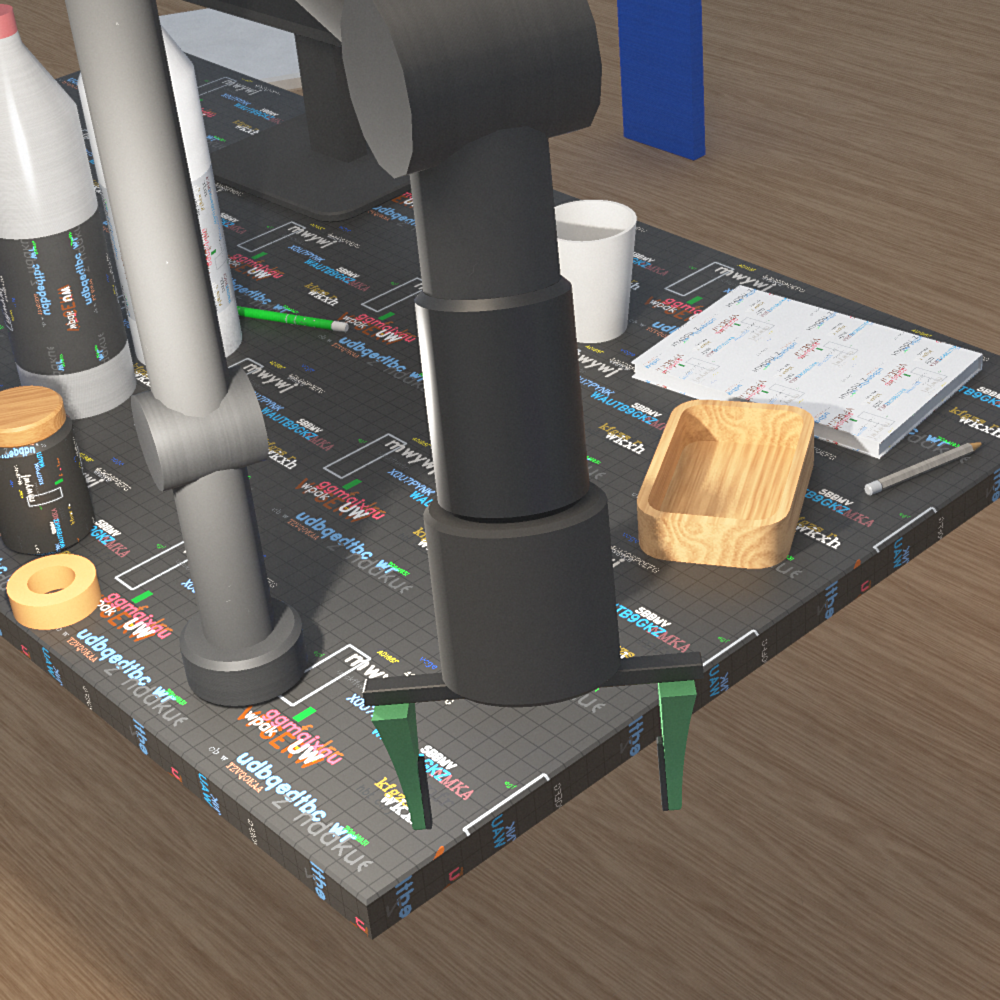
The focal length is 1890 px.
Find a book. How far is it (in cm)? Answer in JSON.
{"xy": [811, 367], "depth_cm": 141.7}
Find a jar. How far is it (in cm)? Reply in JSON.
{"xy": [40, 474], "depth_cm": 127.6}
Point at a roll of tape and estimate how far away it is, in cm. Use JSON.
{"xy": [58, 603], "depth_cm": 123.4}
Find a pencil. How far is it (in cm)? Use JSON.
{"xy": [921, 468], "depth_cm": 130.5}
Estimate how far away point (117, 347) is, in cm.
146.7
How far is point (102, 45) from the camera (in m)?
0.949
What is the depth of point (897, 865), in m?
2.183
